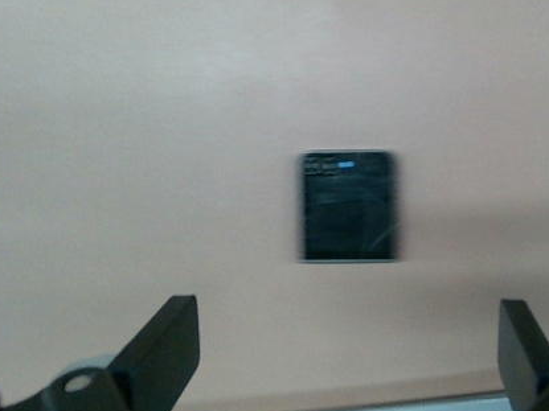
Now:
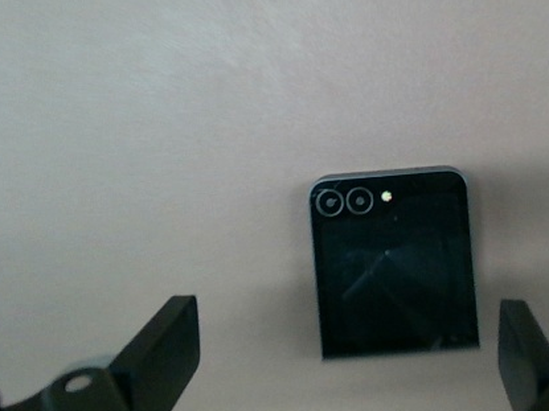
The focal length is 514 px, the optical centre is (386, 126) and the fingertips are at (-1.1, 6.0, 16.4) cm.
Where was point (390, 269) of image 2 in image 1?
[348, 208]
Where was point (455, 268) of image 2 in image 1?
[389, 211]
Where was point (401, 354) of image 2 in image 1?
[353, 261]
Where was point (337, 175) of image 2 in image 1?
[318, 150]
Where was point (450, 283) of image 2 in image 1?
[385, 220]
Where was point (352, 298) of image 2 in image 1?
[324, 224]
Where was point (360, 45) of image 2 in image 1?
[339, 71]
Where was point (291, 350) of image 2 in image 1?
[284, 257]
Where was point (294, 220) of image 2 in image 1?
[289, 176]
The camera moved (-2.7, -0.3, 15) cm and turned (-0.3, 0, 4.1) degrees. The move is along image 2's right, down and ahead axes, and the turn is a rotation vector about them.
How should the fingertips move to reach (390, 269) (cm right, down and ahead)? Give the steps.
Same point in image 1: (348, 208)
Lens distortion: small
Corrected for the turn = (348, 208) rotated by (0.3, 0, -4.1) degrees = (354, 208)
Disparity in y = 208 - 269 = -61 px
Pixels from centre = 208 - 126 = 82 px
Depth = (focal length * move down - pixels from centre * move ahead) / disparity = (514 * (-0.3) - 82 * 15) / (-61) = (-154.2 - 1230) / (-61) = -1384.2 / (-61) = 22.7 cm
Right of the camera = (x - centre x) * depth / focal length = (390 - 386) * 22.7 / 514 = 0.2 cm
Down from the camera = (y - centre y) * depth / focal length = (269 - 126) * 22.7 / 514 = 6.3 cm
From the fingertips = (right, down, depth) - fingertips = (0.2, 6.3, 22.7) - (-1.1, 6.0, 16.4) = (1.3, 0.3, 6.3) cm
Between the fingers? no
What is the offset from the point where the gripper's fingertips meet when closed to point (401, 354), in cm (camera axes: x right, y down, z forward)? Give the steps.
Same point in image 1: (353, 261)
Lens distortion: small
Corrected for the turn = (353, 261) rotated by (0.3, 0, -4.1) degrees = (363, 260)
Disparity in y = 260 - 354 = -94 px
Pixels from centre = 260 - 126 = 134 px
Depth = (focal length * move down - pixels from centre * move ahead) / disparity = (514 * (-0.3) - 134 * 15) / (-94) = (-154.2 - 2010) / (-94) = -2164.2 / (-94) = 23.0 cm
Right of the camera = (x - centre x) * depth / focal length = (401 - 386) * 23.0 / 514 = 0.7 cm
Down from the camera = (y - centre y) * depth / focal length = (354 - 126) * 23.0 / 514 = 10.2 cm
From the fingertips = (right, down, depth) - fingertips = (0.7, 10.2, 23.0) - (-1.1, 6.0, 16.4) = (1.8, 4.2, 6.6) cm
Between the fingers? no
